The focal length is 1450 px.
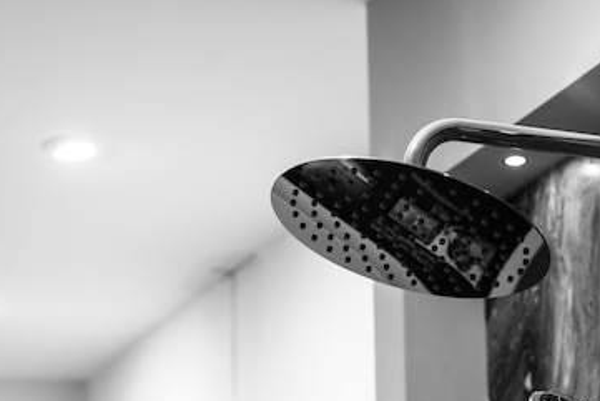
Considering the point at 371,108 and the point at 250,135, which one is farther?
the point at 250,135

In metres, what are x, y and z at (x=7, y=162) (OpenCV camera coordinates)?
(-0.61, -0.08, 3.08)

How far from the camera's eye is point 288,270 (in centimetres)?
345

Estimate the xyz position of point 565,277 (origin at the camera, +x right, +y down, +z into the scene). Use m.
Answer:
(0.34, 0.10, 1.85)

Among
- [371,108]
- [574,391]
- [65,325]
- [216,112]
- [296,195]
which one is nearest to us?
[296,195]

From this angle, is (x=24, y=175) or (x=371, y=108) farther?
(x=24, y=175)

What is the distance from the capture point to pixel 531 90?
177cm

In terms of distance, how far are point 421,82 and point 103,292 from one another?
213 cm

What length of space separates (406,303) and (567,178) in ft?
1.09

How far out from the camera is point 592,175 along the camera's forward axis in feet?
5.94

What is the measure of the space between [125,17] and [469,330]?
2.58 feet

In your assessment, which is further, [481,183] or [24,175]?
[24,175]

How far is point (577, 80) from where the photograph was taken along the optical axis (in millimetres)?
1662

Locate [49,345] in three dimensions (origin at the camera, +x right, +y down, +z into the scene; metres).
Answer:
(-0.82, 0.47, 4.78)

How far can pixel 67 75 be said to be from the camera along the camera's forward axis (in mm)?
2634

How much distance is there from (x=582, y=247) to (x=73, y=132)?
137 cm

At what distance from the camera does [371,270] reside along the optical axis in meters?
1.21

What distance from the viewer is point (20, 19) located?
2.39 m

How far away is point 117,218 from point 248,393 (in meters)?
0.56

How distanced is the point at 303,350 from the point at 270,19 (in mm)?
1127

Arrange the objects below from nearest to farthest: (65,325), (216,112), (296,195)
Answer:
(296,195), (216,112), (65,325)

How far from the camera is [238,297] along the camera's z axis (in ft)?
12.4

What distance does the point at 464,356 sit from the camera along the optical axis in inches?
80.3
